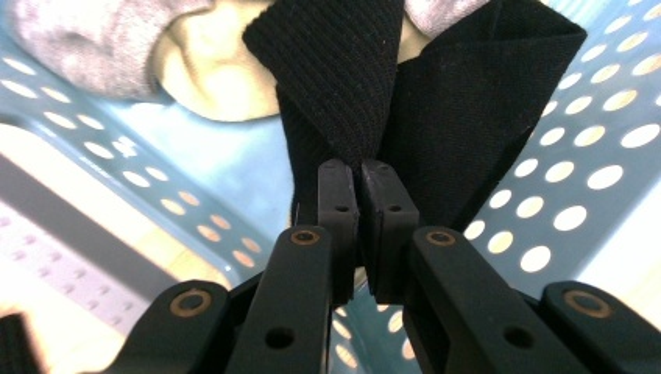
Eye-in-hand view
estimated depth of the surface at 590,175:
101 millimetres.
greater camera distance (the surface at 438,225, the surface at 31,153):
The surface at 438,225.
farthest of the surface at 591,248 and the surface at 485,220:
The surface at 485,220.
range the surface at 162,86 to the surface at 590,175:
157 millimetres.
